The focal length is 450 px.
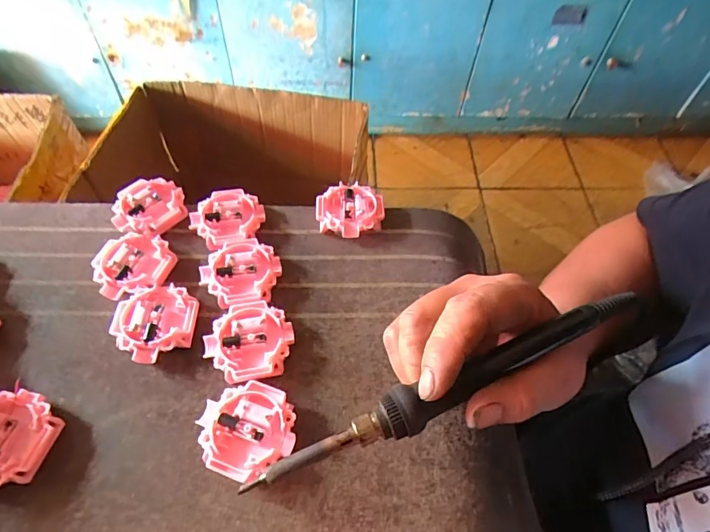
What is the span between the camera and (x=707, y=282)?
0.882 feet

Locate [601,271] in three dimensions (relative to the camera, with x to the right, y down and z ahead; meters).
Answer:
(0.181, 0.004, 0.331)

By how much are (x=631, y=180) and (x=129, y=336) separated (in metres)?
1.48

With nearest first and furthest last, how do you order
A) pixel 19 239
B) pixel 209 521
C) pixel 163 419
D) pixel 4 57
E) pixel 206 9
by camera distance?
pixel 209 521, pixel 163 419, pixel 19 239, pixel 206 9, pixel 4 57

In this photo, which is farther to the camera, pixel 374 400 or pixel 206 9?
pixel 206 9

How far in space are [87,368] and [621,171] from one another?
4.944 feet

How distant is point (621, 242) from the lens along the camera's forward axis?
358 millimetres

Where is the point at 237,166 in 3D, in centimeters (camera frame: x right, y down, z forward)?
(-23.0, -19.3, 86.3)

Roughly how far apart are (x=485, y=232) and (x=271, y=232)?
99.1cm

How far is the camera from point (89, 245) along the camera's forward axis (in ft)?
1.12

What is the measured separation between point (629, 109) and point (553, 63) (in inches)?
12.63

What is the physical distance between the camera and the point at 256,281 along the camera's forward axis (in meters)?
0.31

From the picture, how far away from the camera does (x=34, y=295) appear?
31.6 cm

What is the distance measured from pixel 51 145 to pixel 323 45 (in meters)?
0.75

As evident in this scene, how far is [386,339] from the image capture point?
0.24 metres

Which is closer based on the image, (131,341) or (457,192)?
(131,341)

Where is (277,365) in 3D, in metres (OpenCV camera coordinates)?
(-0.049, 0.063, 0.280)

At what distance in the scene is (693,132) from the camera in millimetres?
1460

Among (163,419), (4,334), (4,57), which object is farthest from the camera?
(4,57)

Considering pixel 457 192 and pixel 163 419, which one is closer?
pixel 163 419

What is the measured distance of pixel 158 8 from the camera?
1.10 metres

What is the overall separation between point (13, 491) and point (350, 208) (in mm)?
272

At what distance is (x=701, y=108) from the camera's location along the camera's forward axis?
1.41 m
